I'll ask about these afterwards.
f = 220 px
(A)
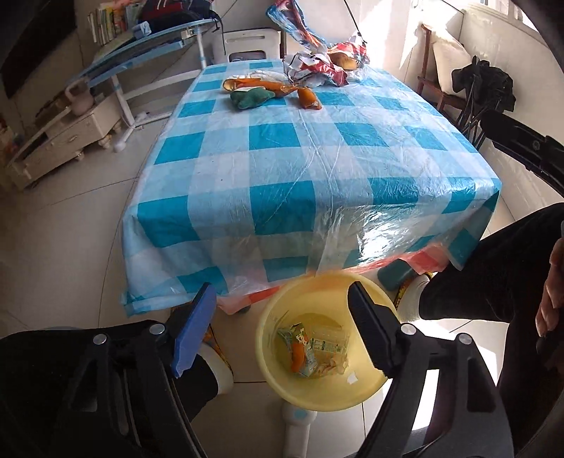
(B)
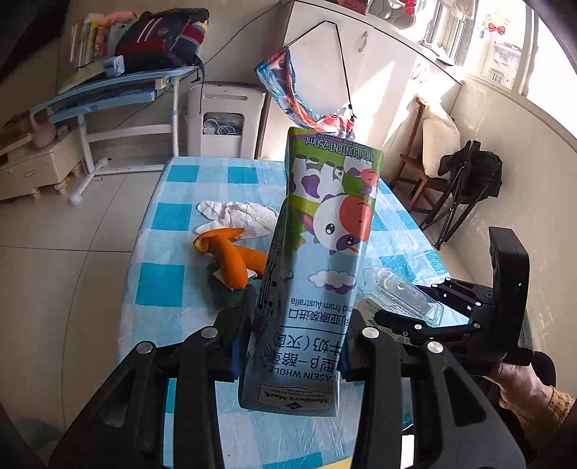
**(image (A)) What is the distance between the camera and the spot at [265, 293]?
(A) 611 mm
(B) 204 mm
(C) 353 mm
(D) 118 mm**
(C) 353 mm

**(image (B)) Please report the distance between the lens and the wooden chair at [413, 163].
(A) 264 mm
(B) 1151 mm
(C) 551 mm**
(B) 1151 mm

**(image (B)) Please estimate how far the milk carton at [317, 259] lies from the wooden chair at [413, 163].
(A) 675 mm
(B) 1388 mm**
(B) 1388 mm

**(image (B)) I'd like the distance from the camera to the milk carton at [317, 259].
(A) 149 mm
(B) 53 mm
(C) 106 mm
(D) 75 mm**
(D) 75 mm

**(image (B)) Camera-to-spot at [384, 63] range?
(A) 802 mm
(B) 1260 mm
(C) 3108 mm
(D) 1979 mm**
(A) 802 mm

